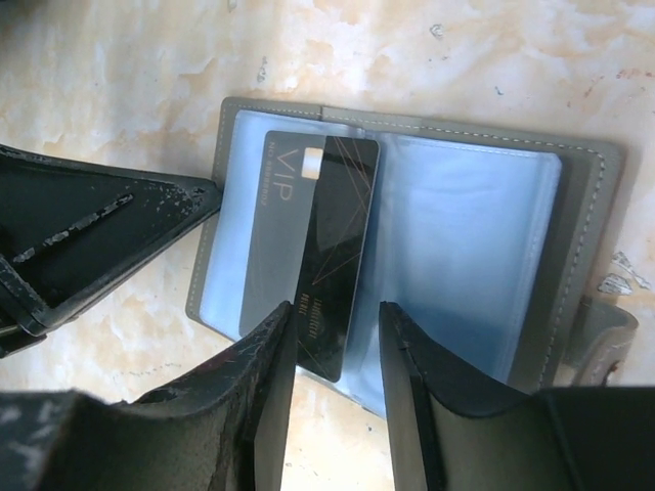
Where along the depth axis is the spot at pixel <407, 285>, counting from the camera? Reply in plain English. From where the picture was taken, the spot at pixel <407, 285> is about 14.6 cm away.
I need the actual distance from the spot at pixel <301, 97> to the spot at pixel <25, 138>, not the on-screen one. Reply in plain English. The spot at pixel <301, 97> and the spot at pixel <25, 138> sit about 25.7 cm from each other.
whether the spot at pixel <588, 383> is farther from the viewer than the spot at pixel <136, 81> No
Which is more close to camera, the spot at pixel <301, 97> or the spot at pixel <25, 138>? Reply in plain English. Of the spot at pixel <301, 97> and the spot at pixel <25, 138>, the shallower in depth is the spot at pixel <301, 97>.
